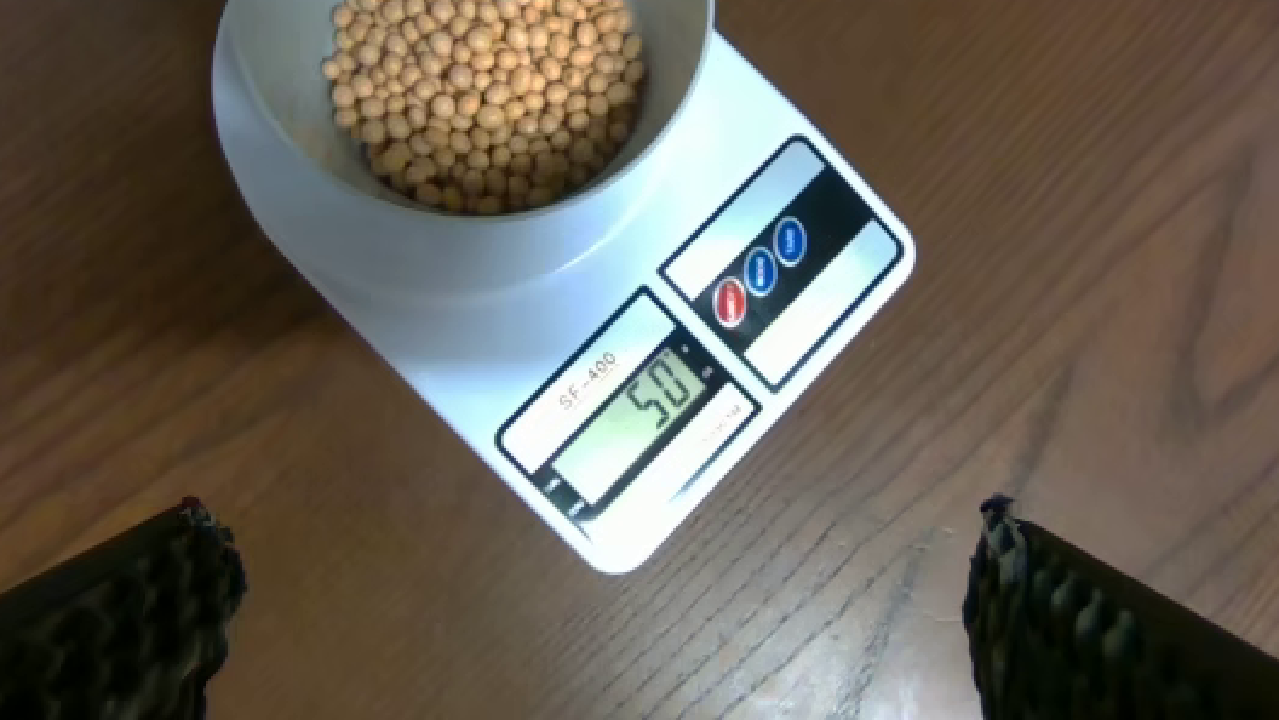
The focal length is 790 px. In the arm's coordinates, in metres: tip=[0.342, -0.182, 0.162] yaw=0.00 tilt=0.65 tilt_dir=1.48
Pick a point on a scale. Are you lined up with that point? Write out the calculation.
Scale: at (611, 328)
Where the gripper would land if lowered straight down: (571, 484)
Error right in the picture ≈ 0.012 m
Error up in the picture ≈ 0.048 m
Picture right, in the arm's axes = (cos(yaw), sin(yaw)) = (cos(0.00), sin(0.00)) = (1.000, 0.000)
Picture up, in the arm's axes = (-sin(yaw), cos(yaw)) = (0.000, 1.000)
Move = error right * picture right + error up * picture up = 0.012 * (1.000, 0.000) + 0.048 * (0.000, 1.000) = (0.012, 0.048) m
Goal = tip + move = (0.342, -0.182) + (0.012, 0.048) = (0.354, -0.134) m
Length of the move = sqrt(0.012^2 + 0.048^2) = 0.049 m
Lined up (within 0.02 m)? 0.049 >= 0.02, so no
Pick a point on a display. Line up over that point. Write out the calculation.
Display: at (660, 393)
Where the gripper would land if lowered straight down: (571, 484)
Error right in the picture ≈ 0.027 m
Error up in the picture ≈ 0.028 m
Picture right, in the arm's axes = (cos(yaw), sin(yaw)) = (cos(0.00), sin(0.00)) = (1.000, 0.000)
Picture up, in the arm's axes = (-sin(yaw), cos(yaw)) = (0.000, 1.000)
Move = error right * picture right + error up * picture up = 0.027 * (1.000, 0.000) + 0.028 * (0.000, 1.000) = (0.027, 0.028) m
Goal = tip + move = (0.342, -0.182) + (0.027, 0.028) = (0.369, -0.154) m
Length of the move = sqrt(0.027^2 + 0.028^2) = 0.039 m
Already lined up (within 0.02 m)? 0.039 >= 0.02, so no
